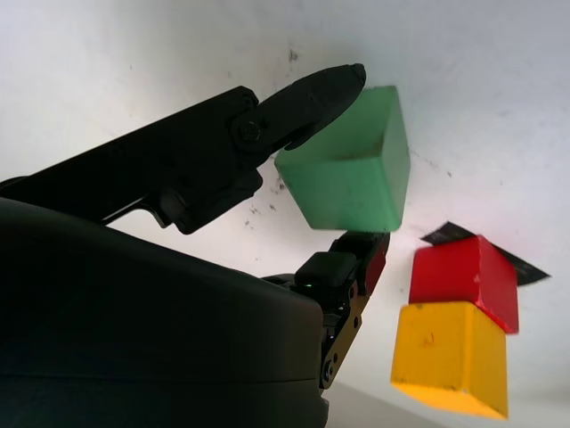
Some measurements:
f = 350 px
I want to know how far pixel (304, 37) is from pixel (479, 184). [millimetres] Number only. 121
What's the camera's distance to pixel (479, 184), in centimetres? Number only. 19.1
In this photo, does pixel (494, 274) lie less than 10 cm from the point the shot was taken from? no
